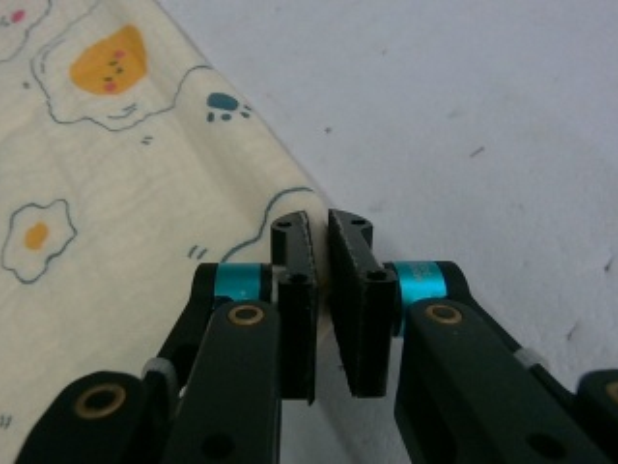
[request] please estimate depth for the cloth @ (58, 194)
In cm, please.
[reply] 14.4 cm
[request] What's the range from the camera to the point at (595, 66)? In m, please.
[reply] 0.126 m
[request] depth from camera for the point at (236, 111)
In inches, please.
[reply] 5.7 in
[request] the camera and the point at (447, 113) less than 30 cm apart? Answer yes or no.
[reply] yes
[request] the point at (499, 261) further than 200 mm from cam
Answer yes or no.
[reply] no
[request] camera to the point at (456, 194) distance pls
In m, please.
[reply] 0.117 m
